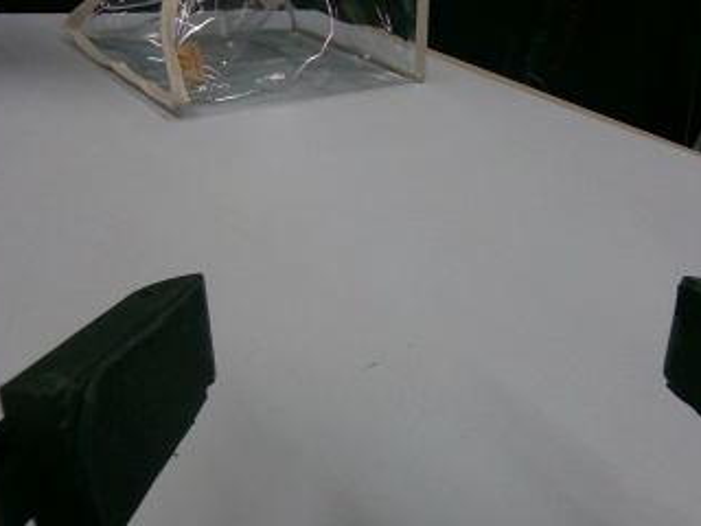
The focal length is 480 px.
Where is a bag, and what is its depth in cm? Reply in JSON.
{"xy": [196, 49], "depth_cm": 35.2}
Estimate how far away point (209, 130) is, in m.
0.32
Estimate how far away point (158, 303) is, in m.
0.08
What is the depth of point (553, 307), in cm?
22.0
